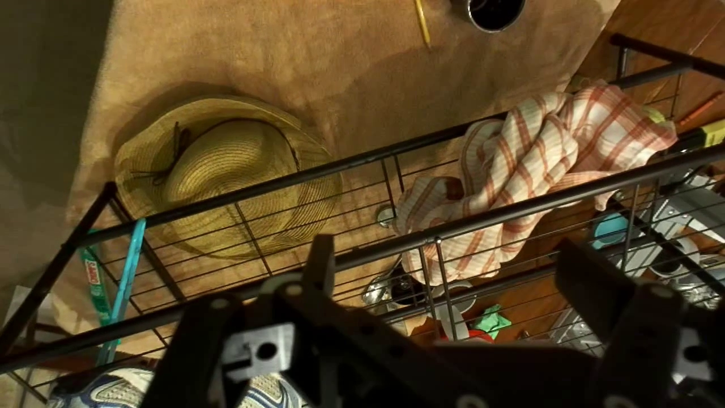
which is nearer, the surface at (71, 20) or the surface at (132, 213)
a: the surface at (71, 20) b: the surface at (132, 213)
b
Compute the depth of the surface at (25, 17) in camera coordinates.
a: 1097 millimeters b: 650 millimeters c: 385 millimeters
a
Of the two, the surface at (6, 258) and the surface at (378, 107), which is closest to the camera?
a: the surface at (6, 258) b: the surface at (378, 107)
b
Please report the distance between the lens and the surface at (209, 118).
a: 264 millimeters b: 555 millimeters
b
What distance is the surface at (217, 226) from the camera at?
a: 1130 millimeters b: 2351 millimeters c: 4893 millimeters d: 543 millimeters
d
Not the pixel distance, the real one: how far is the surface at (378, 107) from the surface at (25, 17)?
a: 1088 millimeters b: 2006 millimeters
a
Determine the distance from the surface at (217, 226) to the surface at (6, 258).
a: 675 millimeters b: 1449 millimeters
b
